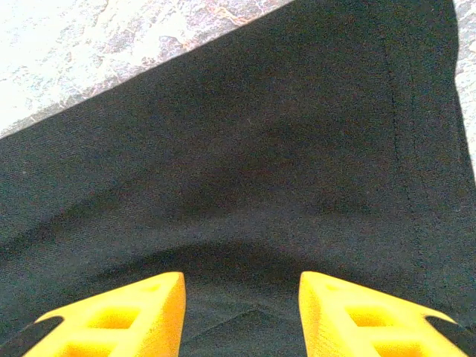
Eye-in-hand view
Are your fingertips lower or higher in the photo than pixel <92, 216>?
Lower
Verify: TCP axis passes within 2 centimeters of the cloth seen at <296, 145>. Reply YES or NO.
NO
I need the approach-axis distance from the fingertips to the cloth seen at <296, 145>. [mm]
About 45 millimeters
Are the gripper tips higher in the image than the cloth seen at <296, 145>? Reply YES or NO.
NO
